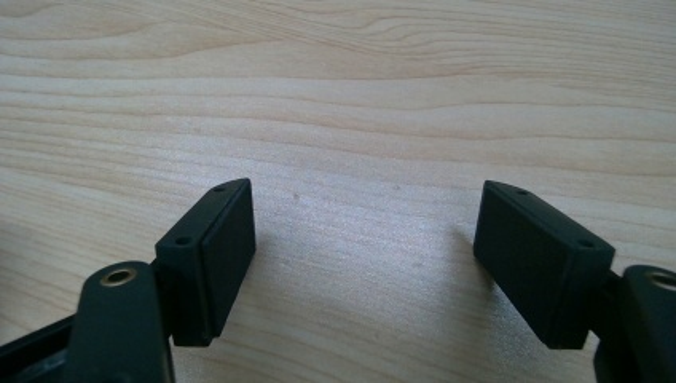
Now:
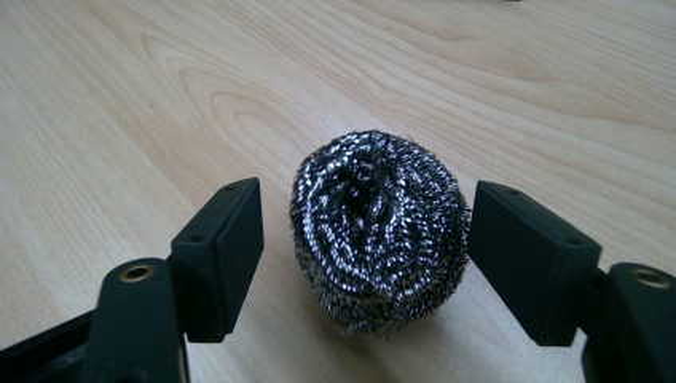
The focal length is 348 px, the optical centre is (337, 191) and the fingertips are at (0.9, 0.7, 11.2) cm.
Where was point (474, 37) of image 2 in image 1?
[57, 3]
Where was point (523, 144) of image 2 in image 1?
[109, 109]
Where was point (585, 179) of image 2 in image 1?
[178, 122]
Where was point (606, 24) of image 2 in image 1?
out of view
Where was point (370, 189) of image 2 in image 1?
out of view
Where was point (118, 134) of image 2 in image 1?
out of view
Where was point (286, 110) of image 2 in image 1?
out of view
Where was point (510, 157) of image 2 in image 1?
[93, 129]
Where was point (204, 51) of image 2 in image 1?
out of view
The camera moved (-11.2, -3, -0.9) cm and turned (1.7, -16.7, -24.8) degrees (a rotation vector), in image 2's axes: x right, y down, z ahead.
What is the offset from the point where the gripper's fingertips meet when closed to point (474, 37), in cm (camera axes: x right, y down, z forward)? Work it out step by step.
Same point in image 1: (57, 3)
Lens distortion: small
Corrected for the turn = (57, 3) rotated by (-1.7, 16.7, 24.8) degrees = (278, -26)
Parallax in x = 278 - 474 = -196 px
Pixels from centre = 278 - 337 = -59 px
Depth = (focal length * move right - pixels from centre * move ahead) / parallax = (348 * (-11.2) - (-59) * (-0.9)) / (-196) = (-3897.6 - 53.1) / (-196) = -3950.7 / (-196) = 20.2 cm
Right of the camera = (x - centre x) * depth / focal length = (474 - 337) * 20.2 / 348 = 8.0 cm
Down from the camera = (y - centre y) * depth / focal length = (37 - 191) * 20.2 / 348 = -8.9 cm
Offset = (right, down, depth) - fingertips = (8.0, -8.9, 20.2) - (0.9, 0.7, 11.2) = (7.1, -9.6, 9.0) cm
Is that point where the fingertips would close? no
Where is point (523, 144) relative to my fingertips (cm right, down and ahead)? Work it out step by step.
Same point in image 1: (109, 109)
Lens distortion: small
Corrected for the turn = (109, 109) rotated by (-1.7, 16.7, 24.8) degrees = (277, 71)
Parallax in x = 277 - 523 = -246 px
Pixels from centre = 277 - 337 = -60 px
Depth = (focal length * move right - pixels from centre * move ahead) / parallax = (348 * (-11.2) - (-60) * (-0.9)) / (-246) = (-3897.6 - 54) / (-246) = -3951.6 / (-246) = 16.1 cm
Right of the camera = (x - centre x) * depth / focal length = (523 - 337) * 16.1 / 348 = 8.6 cm
Down from the camera = (y - centre y) * depth / focal length = (144 - 191) * 16.1 / 348 = -2.2 cm
Offset = (right, down, depth) - fingertips = (8.6, -2.2, 16.1) - (0.9, 0.7, 11.2) = (7.7, -2.9, 4.9) cm
Is that point where the fingertips would close? no
